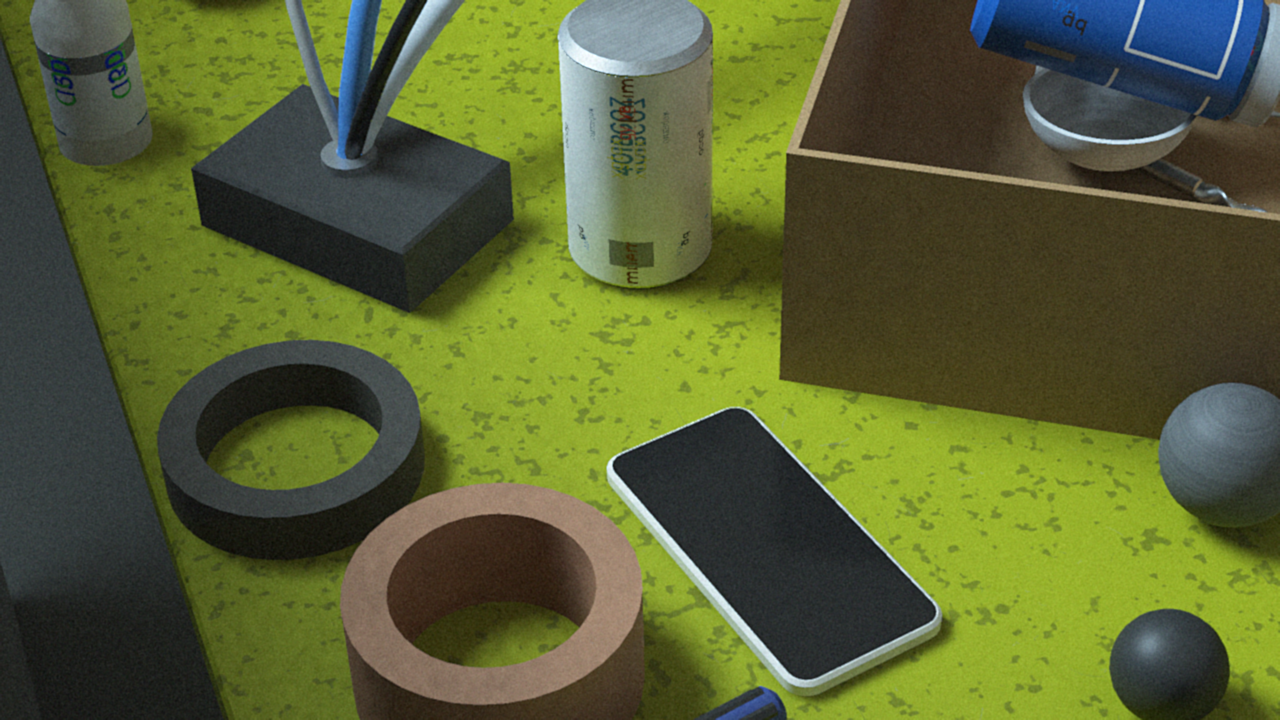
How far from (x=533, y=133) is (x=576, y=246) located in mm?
114

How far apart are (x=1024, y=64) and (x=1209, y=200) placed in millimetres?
140

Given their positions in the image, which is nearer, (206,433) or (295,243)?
(206,433)

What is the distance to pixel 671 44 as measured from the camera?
94.3 cm

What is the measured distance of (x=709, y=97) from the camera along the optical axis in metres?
0.968

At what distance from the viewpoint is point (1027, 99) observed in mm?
1050

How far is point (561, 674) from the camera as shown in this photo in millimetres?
779

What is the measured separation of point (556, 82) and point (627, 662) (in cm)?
42.3

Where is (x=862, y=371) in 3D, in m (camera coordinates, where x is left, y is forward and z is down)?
(-0.094, 0.951, 0.005)

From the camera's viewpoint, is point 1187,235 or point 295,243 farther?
point 295,243

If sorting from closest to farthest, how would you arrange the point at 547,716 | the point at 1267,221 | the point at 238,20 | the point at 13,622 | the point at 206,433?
the point at 547,716 → the point at 1267,221 → the point at 206,433 → the point at 238,20 → the point at 13,622

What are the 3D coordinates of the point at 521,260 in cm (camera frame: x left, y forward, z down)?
(5.4, 103.1, -4.6)

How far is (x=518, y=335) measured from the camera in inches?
39.02

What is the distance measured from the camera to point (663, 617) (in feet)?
2.831

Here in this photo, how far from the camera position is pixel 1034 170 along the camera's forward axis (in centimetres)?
107.2

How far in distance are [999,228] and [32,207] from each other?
1.391m

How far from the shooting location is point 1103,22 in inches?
39.14
